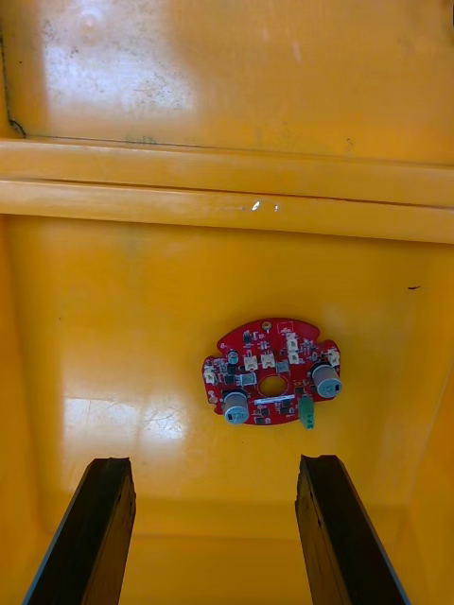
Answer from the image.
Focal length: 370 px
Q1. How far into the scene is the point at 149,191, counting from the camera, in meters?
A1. Approximately 0.159 meters.

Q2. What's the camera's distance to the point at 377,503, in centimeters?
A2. Approximately 30.2 centimeters.

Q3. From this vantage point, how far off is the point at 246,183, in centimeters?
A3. Approximately 15.8 centimeters.

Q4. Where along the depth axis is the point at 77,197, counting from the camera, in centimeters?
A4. Approximately 16.0 centimeters.

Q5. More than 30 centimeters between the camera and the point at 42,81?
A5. No.

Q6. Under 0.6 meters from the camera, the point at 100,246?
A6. Yes.

